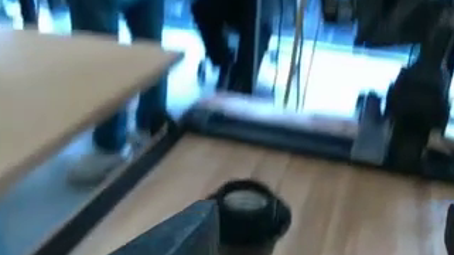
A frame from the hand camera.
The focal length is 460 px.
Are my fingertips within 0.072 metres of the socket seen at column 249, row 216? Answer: No
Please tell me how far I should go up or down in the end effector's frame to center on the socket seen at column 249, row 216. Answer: Down 0.065 metres
